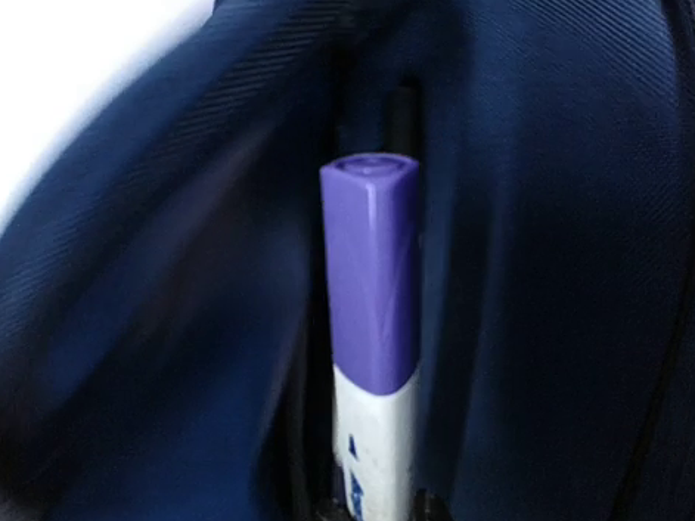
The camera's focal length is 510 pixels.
The depth of point (546,168) is 107 mm.
From point (589,291) to point (546,168) it is 29 mm.
Point (604,465) is at a depth of 95 mm.
Checking point (450,6) against point (620,58), the farther from the camera turns out to be point (450,6).
